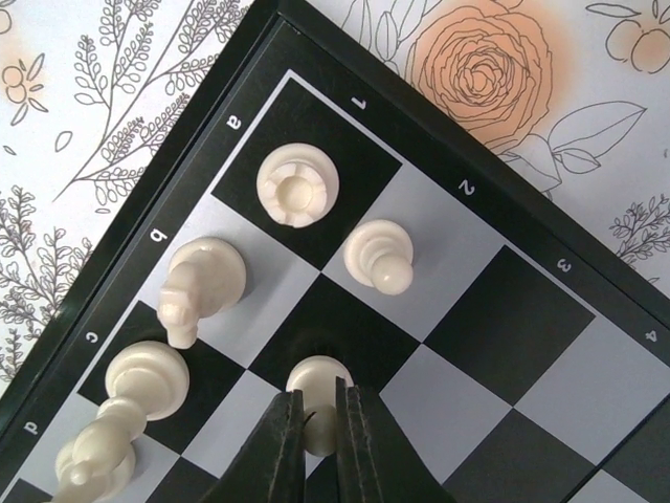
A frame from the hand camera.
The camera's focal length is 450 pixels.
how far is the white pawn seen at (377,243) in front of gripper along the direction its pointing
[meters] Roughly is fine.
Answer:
approx. 0.02 meters
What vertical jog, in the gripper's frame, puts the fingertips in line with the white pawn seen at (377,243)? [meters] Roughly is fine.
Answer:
up: 0.03 meters
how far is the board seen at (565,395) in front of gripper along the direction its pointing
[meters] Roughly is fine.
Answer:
approx. 0.02 meters
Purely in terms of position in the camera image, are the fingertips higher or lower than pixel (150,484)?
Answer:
higher
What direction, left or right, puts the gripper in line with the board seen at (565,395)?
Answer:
right
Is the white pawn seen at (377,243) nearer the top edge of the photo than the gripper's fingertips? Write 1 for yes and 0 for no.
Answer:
1
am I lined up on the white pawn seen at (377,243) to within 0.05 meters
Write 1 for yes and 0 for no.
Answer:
1
